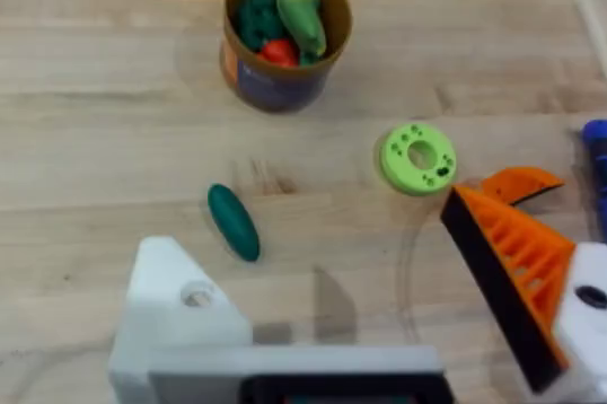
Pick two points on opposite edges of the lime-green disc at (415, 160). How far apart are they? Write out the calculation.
Real span ≈ 9.3 cm
Edge pixels: (415, 123), (415, 195)
Apparent span = 195 - 123 = 72 px
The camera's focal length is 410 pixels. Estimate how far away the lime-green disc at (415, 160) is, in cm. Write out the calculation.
Depth = focal length × real span / apparent span = 410 × 9.3 / 72 = 53.0 cm
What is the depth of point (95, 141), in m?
0.490
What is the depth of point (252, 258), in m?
0.426
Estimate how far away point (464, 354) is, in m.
0.439
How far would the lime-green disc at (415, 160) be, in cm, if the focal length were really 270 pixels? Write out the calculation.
Depth = focal length × real span / apparent span = 270 × 9.3 / 72 = 34.9 cm
